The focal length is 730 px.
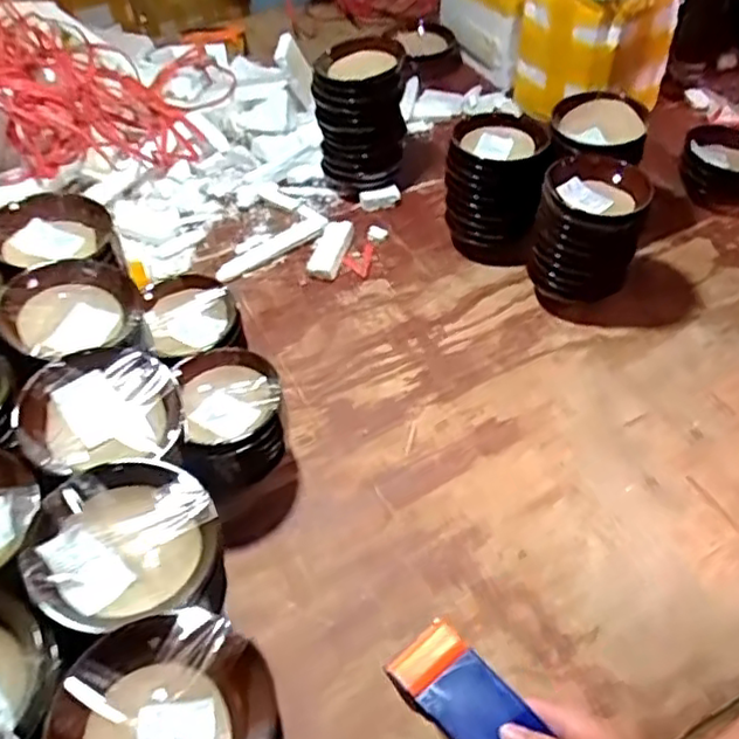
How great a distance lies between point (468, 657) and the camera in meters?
0.560

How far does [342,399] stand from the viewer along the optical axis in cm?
97.7

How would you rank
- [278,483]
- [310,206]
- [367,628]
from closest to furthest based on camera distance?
1. [367,628]
2. [278,483]
3. [310,206]

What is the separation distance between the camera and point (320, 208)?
1.294m

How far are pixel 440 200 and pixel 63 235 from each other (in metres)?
0.659

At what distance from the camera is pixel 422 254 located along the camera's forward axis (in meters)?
1.203

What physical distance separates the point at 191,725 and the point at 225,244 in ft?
2.821

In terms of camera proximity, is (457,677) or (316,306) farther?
(316,306)

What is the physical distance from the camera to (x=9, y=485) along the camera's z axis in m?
0.616

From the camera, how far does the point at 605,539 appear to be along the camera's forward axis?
827mm

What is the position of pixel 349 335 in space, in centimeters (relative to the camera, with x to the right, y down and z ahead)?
(-2.9, -5.0, 105.6)

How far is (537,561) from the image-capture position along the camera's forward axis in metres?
0.810

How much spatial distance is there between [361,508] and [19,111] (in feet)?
2.838

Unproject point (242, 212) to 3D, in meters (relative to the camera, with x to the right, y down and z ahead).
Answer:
(-0.224, -0.278, 1.294)

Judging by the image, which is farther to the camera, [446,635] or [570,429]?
[570,429]

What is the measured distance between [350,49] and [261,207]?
0.999ft

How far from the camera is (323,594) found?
0.789m

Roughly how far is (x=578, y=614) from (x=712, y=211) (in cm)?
82.7

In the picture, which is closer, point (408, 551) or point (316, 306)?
point (408, 551)

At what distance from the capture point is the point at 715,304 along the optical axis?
1095 millimetres

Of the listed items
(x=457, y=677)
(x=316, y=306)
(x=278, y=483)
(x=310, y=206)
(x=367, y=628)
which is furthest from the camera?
(x=310, y=206)

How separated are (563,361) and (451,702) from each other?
581mm

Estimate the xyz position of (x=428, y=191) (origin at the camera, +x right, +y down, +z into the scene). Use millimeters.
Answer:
(105, -319, 1310)
